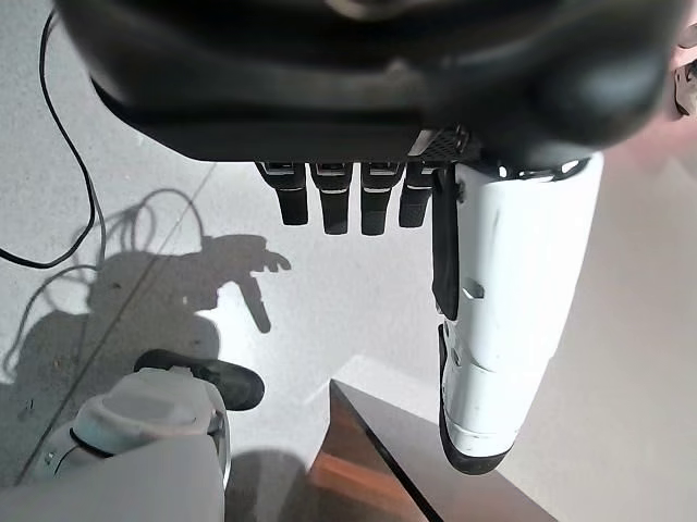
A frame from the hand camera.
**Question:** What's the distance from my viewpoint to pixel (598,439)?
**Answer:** Approximately 33.0 inches

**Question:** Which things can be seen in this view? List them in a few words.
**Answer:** Robot hand and limbs, cable, floor, shadow, flat-topped furniture

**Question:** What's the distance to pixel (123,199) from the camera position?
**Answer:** Approximately 20.8 inches

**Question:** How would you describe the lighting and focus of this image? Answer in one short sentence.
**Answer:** Bright light casts strong shadows, and the dark part closest to the camera is blurred.

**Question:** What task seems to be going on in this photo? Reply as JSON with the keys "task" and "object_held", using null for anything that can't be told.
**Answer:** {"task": null, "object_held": null}

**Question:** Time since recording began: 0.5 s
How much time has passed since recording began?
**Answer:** 0.5 s

